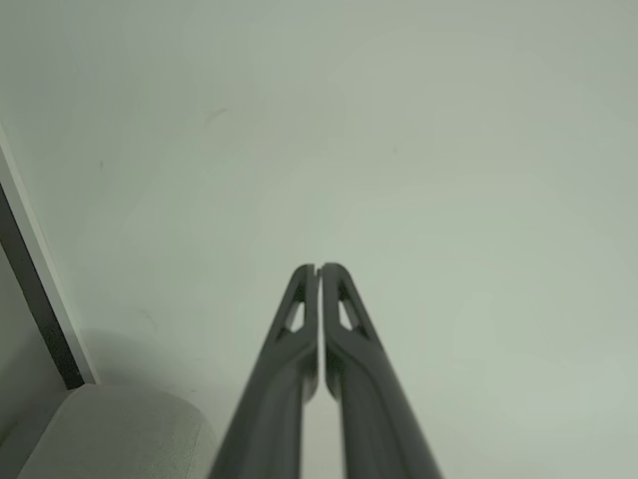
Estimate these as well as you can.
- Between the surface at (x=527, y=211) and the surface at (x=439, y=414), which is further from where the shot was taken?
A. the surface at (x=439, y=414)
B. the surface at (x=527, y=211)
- A
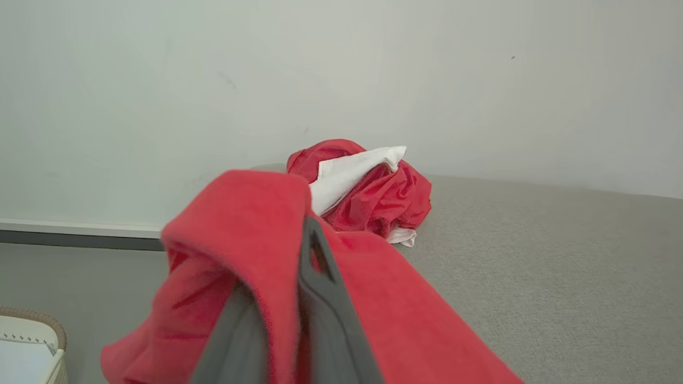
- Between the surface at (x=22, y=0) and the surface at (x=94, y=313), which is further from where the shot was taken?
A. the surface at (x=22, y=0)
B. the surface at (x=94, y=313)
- B
